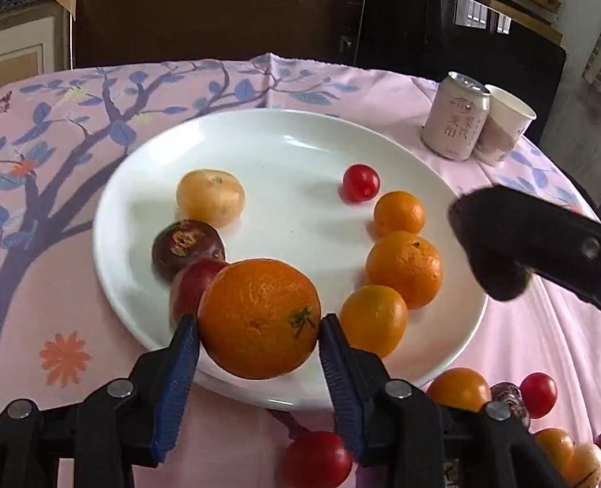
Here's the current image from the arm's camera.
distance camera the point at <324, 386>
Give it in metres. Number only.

0.151

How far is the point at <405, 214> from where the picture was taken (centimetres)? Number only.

22.5

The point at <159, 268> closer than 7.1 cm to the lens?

nope

